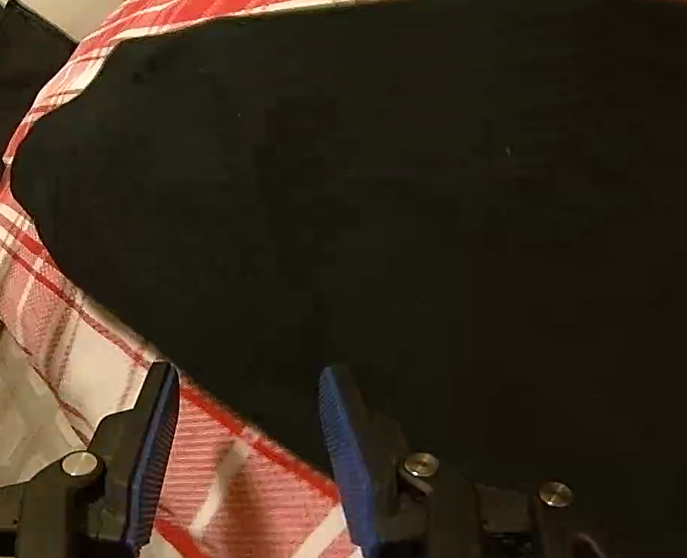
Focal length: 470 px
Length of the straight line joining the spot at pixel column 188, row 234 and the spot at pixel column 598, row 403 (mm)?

134 mm or so.

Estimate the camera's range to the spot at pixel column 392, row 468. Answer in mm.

Roughly 82 mm.

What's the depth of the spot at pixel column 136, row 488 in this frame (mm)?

Roughly 69 mm from the viewpoint.

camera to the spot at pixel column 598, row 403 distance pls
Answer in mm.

About 87 mm.

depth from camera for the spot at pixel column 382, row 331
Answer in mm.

I'd say 116 mm.

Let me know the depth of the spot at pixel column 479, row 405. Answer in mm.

Depth: 100 mm.

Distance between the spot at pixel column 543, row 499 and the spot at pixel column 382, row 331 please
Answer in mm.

Roughly 58 mm.

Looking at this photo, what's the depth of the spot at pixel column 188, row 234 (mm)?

Maybe 153 mm.

